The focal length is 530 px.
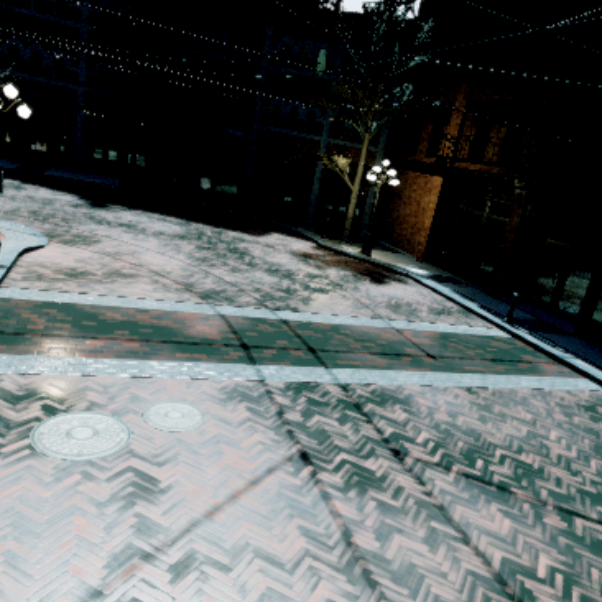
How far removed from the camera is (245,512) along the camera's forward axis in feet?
16.9

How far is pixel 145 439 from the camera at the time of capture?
6.11 meters

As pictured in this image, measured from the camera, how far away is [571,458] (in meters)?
7.51

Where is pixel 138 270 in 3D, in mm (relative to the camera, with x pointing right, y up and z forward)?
(-3906, 679, 13159)

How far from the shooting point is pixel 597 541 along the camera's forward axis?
5.62 m

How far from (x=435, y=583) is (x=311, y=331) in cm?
678

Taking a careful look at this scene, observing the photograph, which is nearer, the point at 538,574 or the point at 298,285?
the point at 538,574

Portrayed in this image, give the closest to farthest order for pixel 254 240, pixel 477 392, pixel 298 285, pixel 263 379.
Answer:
pixel 263 379 < pixel 477 392 < pixel 298 285 < pixel 254 240

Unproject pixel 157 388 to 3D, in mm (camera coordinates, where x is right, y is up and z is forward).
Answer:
(-1982, -1256, 7379)

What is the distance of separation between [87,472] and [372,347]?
6.53 metres

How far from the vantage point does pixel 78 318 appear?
9.40 metres

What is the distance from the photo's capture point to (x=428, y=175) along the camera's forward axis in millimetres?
22592

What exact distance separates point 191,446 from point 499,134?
1687 centimetres

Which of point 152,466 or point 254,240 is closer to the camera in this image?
point 152,466

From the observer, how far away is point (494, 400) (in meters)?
9.16

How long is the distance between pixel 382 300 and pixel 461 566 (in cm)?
1035

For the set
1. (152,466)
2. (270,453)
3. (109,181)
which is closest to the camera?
(152,466)

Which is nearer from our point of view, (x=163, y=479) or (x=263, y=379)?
(x=163, y=479)

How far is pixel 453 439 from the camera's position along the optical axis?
7.42 m

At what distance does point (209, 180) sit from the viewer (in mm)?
31112

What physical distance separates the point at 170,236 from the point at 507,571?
15.6 m

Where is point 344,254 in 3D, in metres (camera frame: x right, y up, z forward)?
(1.79, 1.77, 20.99)

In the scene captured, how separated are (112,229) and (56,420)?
12309 millimetres
